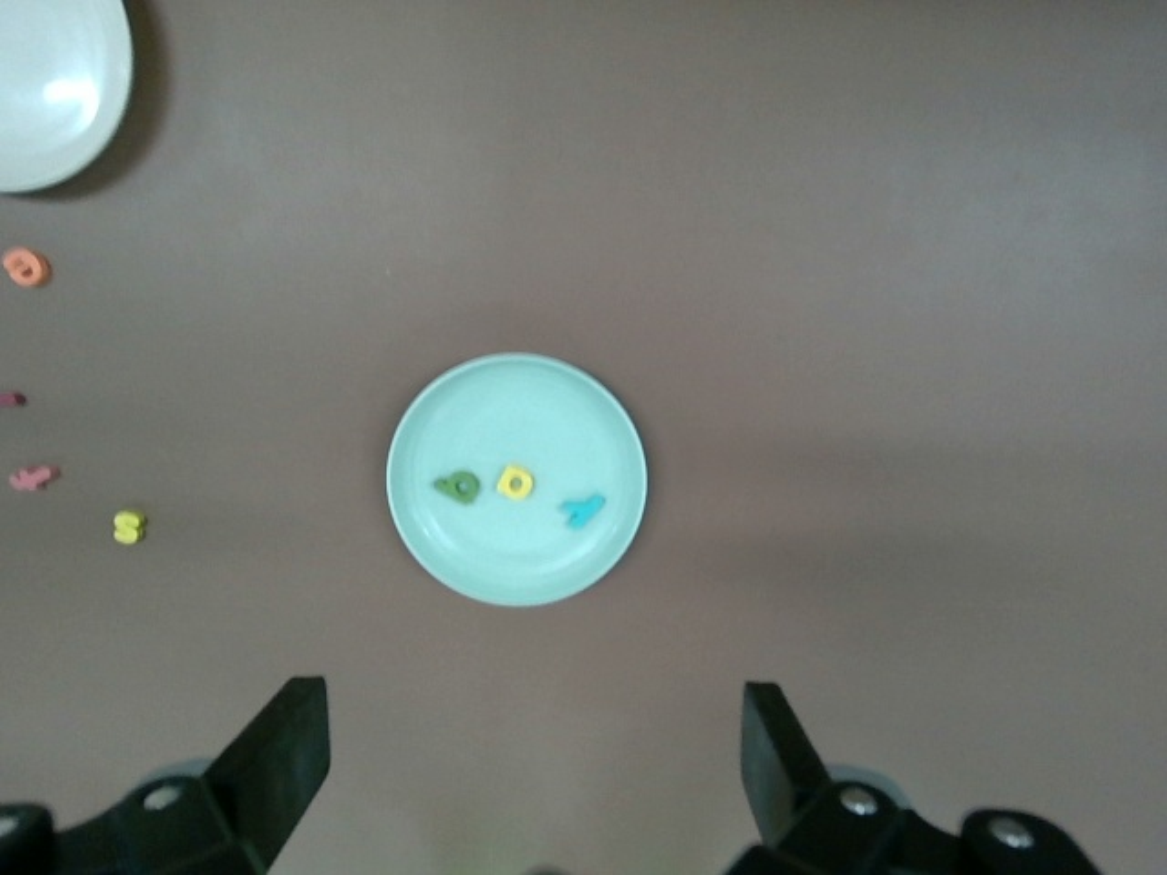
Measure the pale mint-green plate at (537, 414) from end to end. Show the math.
Actual size ≈ 19.9 cm
Endpoints: (387, 479), (646, 479)
Size in the image = 646 - 387 = 259 px
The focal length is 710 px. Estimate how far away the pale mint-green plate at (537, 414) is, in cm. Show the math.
Distance = focal length · actual size / size in the image = 710 · 19.9 / 259 = 54.6 cm
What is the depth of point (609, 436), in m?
0.55
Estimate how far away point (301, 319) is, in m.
0.54
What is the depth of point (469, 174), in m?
0.51
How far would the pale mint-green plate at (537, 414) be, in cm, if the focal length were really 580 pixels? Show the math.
Distance = focal length · actual size / size in the image = 580 · 19.9 / 259 = 44.6 cm
